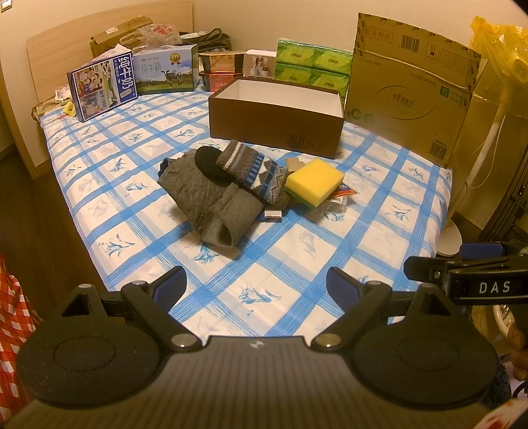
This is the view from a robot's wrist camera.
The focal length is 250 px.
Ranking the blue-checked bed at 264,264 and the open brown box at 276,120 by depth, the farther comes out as the open brown box.
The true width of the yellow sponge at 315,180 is seventy-eight millimetres.
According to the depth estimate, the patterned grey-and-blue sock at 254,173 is four hundred twenty-three millimetres from the camera.
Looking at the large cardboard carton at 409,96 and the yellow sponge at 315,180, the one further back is the large cardboard carton.
